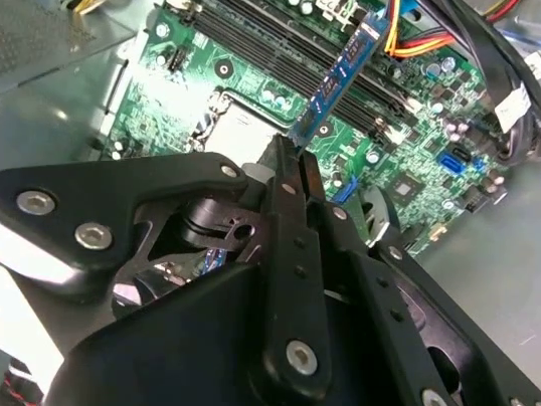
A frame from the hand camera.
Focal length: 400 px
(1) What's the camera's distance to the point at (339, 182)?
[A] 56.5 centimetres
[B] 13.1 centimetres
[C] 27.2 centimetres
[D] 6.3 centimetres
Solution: C
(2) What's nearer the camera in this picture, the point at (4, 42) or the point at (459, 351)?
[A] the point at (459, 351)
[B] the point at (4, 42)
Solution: A
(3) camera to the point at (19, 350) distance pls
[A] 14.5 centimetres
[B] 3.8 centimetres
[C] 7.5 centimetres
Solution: C
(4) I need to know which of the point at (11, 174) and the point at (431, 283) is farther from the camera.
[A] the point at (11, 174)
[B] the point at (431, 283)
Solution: B
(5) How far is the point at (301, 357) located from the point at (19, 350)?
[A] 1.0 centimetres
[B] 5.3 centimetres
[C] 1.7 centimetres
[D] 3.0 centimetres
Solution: B
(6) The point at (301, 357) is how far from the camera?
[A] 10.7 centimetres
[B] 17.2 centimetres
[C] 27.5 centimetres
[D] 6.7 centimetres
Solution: D
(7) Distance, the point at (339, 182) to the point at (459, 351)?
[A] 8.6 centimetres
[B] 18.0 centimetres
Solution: B
